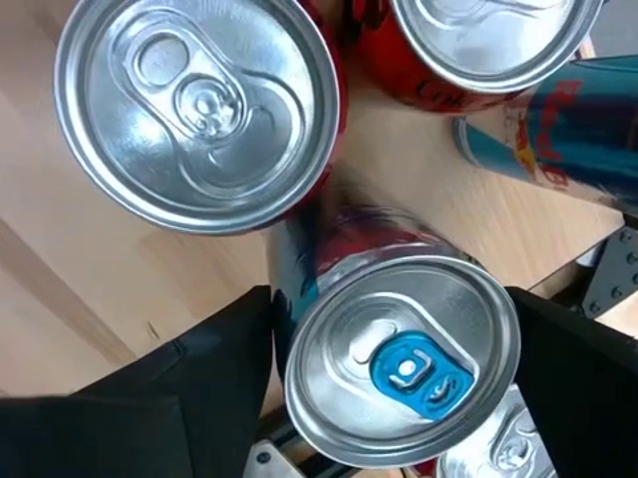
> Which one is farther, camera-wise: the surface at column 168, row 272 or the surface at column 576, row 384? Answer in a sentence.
The more distant is the surface at column 168, row 272.
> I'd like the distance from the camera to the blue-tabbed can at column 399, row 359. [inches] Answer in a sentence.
It's about 3.2 inches away.
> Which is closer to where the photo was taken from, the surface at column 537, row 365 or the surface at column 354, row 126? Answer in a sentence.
That's the surface at column 537, row 365.
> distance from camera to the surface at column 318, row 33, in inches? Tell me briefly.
3.5 inches.
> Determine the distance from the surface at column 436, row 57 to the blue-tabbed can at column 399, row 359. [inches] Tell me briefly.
Roughly 2.6 inches in a straight line.
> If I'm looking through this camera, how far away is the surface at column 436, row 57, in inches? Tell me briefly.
Looks like 3.7 inches.
